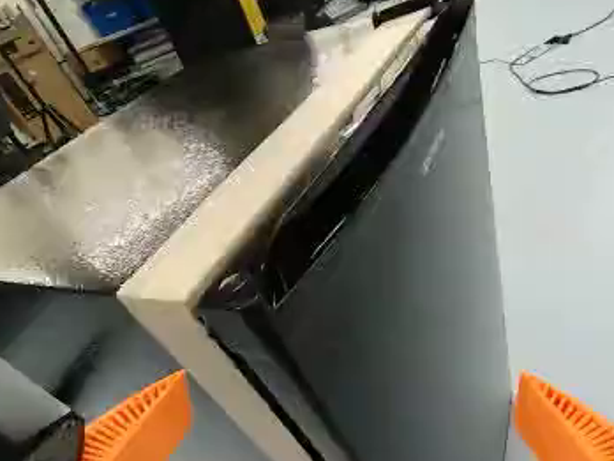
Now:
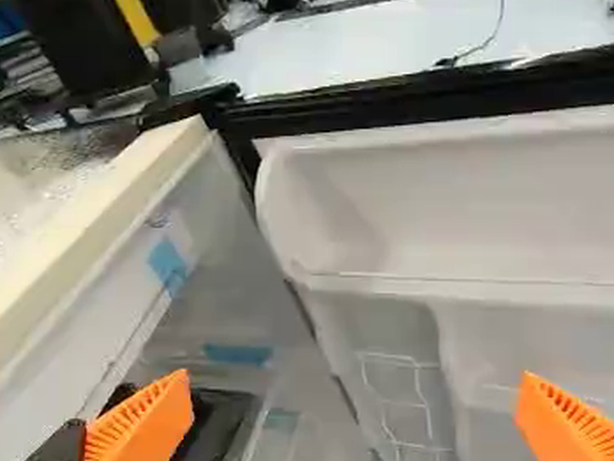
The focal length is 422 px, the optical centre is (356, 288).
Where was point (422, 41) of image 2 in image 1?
[535, 20]
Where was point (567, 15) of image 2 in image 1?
out of view
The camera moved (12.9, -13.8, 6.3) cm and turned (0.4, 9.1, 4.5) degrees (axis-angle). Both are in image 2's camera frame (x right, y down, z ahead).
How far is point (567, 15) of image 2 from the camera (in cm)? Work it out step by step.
In image 1: out of view, so can't triangulate
Depth: about 282.4 cm
